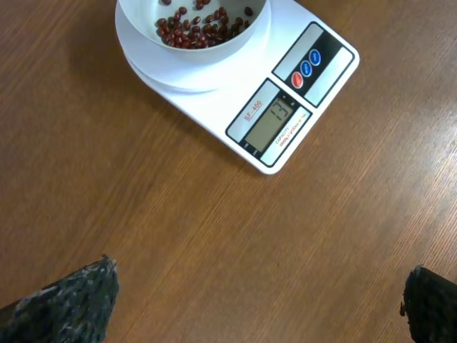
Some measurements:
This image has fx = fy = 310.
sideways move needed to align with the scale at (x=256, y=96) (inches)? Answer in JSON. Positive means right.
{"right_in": -0.3}
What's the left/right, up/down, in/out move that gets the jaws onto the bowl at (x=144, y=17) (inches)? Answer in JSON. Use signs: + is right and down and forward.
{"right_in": -4.0, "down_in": -3.0, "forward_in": 8.6}
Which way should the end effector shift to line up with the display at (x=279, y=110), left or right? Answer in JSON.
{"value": "right"}
